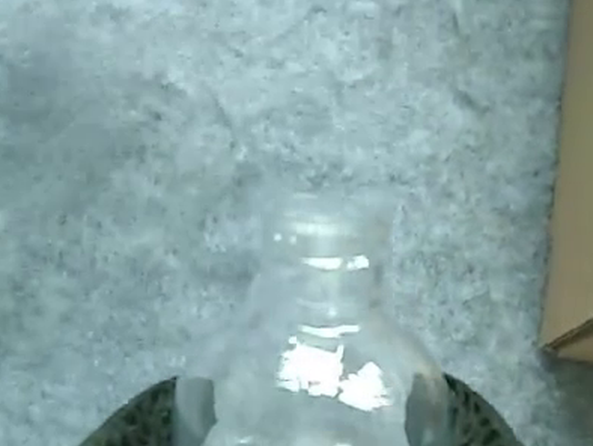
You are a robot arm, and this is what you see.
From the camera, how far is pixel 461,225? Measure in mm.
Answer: 174 millimeters from the camera.
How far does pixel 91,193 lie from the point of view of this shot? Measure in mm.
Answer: Maybe 179 millimeters.
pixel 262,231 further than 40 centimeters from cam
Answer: Nope
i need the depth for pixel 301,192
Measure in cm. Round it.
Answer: Looks like 18 centimeters.
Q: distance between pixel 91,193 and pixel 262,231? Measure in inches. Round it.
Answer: Best guess: 2 inches.
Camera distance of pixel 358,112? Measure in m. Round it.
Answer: 0.19 meters or so.
